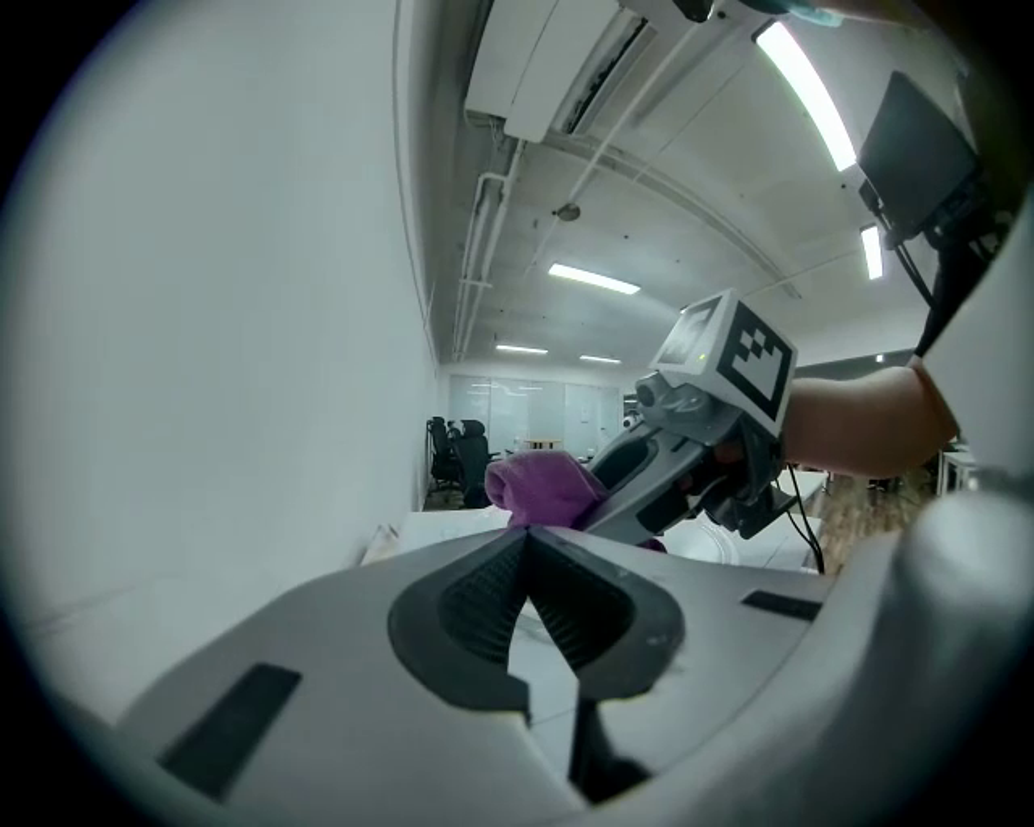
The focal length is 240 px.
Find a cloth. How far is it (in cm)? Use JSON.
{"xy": [543, 486], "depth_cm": 13.5}
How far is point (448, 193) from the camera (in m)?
1.88
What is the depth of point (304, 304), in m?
0.37
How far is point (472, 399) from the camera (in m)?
5.37
